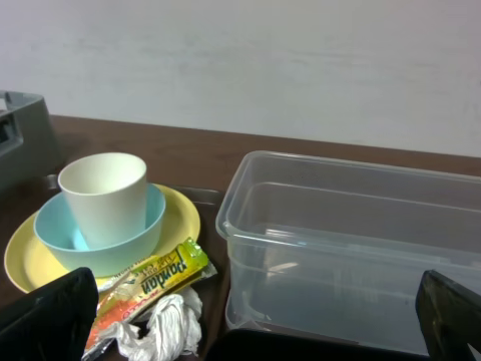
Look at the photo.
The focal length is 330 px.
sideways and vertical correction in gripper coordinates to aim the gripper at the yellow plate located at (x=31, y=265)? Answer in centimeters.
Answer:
Left 21.0 centimeters and down 12.9 centimeters
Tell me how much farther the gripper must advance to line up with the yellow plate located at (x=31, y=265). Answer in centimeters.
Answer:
17.0 centimeters
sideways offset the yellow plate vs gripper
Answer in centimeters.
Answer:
Left 21.0 centimeters
